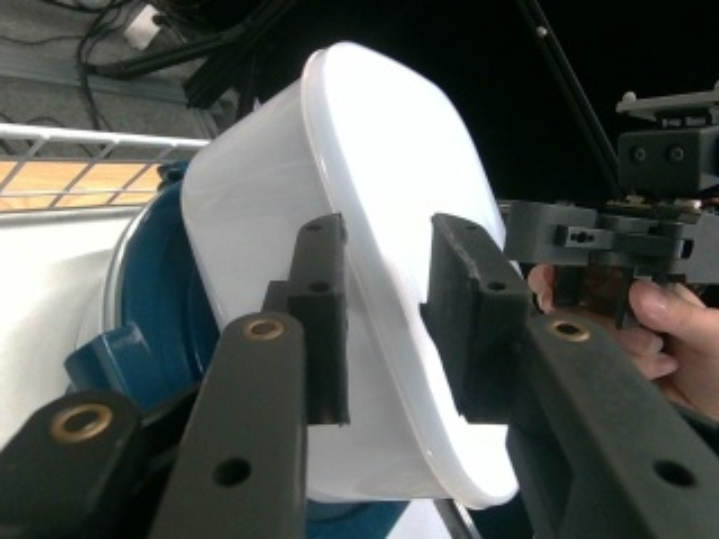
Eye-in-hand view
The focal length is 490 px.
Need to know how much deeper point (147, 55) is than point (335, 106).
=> About 1.211 m.
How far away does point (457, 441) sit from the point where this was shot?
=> About 0.129 m.
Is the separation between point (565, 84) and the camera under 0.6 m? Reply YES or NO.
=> NO.
